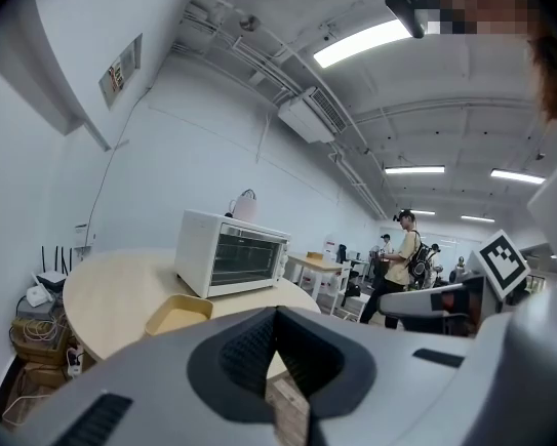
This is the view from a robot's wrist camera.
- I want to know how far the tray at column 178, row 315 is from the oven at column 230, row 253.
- 25 centimetres.
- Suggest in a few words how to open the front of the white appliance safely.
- pull its door gently by the handle
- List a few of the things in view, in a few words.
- toaster oven, shallow tray, round table, router, people, ceiling lights
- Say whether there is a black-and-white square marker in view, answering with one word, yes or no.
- yes
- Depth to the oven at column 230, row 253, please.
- 50 centimetres.
